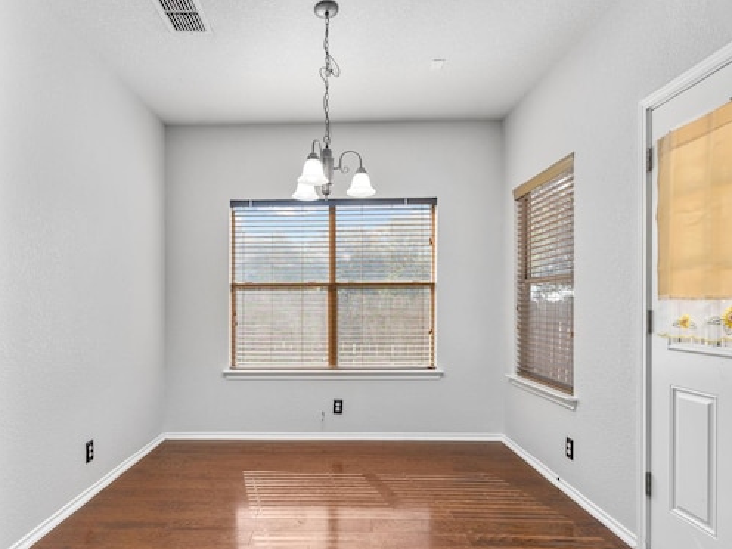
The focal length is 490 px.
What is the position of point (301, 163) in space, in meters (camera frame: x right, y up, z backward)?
(-0.58, 0.98, -4.37)

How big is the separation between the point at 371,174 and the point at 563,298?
6.27 feet

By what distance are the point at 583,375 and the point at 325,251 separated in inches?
90.0

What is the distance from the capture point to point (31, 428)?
2.30m

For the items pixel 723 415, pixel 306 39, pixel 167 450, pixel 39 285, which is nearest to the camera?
pixel 723 415

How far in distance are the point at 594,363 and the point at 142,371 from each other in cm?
315

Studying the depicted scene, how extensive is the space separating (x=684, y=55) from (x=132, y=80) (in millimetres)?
3267

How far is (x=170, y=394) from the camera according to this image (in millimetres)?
4203

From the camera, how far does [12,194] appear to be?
221 centimetres

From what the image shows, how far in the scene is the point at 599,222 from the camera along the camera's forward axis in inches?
111

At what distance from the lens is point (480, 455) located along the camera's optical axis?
386 cm

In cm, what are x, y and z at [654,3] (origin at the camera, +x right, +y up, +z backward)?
(132, 125, -240)

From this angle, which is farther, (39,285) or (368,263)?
(368,263)

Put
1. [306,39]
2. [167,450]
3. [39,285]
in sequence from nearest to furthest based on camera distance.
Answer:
[39,285], [306,39], [167,450]

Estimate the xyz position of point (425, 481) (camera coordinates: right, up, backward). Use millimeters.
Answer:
(393, -1384, -3263)

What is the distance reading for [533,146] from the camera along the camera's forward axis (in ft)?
12.3

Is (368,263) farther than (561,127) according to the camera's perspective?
Yes

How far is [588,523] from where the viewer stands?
2.71m

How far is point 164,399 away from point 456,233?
9.66 ft

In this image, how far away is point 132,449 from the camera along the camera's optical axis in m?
3.52

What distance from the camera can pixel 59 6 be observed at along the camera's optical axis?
2571mm

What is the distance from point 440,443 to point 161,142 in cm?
352

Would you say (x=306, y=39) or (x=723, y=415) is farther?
(x=306, y=39)
